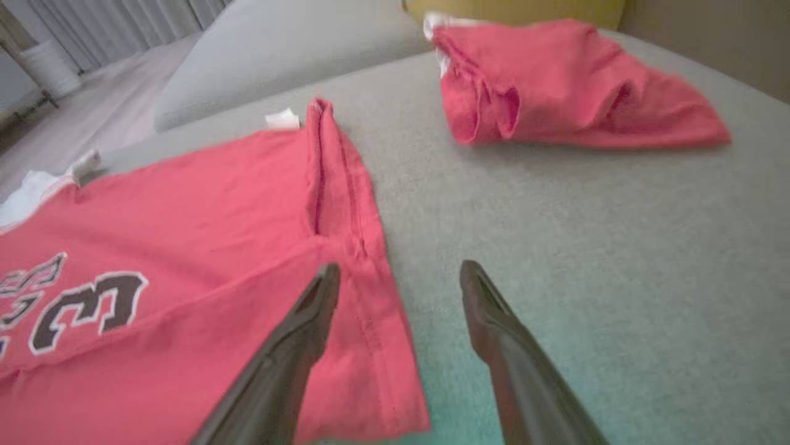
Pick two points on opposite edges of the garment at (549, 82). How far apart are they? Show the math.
Actual size: about 16.4 cm
Edges: (441, 79), (691, 86)
Apparent size = sqrt((691 - 441)^2 + (86 - 79)^2) = 250 px
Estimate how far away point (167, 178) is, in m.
0.243
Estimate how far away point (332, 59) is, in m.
0.526
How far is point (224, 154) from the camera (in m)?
0.248
